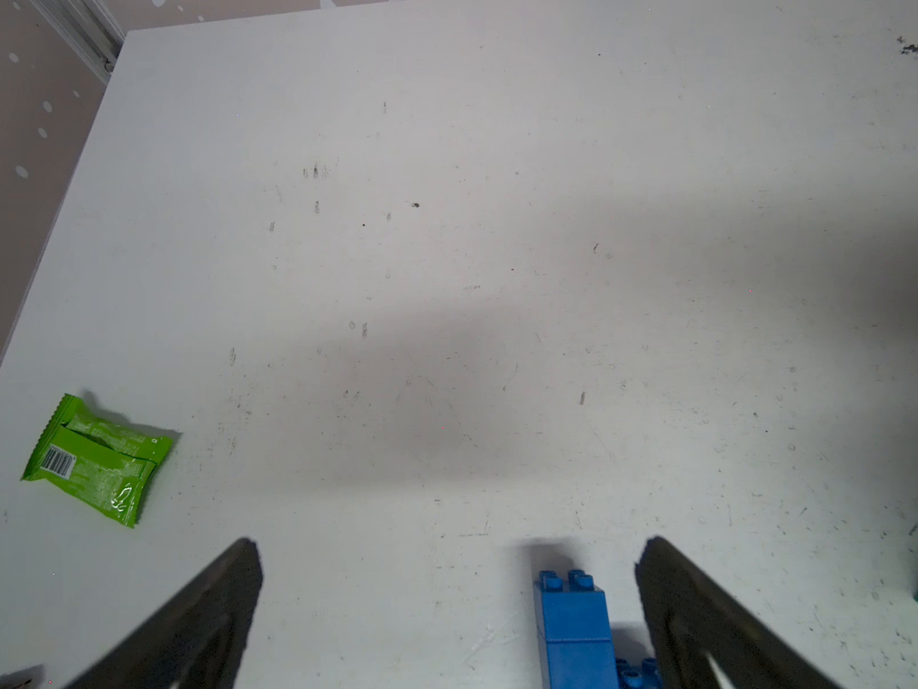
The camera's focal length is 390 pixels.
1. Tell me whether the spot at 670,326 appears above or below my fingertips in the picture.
In the picture, the spot at 670,326 is above the fingertips.
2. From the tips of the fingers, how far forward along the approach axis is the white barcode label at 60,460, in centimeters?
The white barcode label at 60,460 is 12.7 cm ahead.
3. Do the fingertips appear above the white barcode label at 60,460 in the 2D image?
No.
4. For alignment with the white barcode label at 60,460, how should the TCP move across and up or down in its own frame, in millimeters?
It's 249 mm to the left and 92 mm down in the gripper's frame.
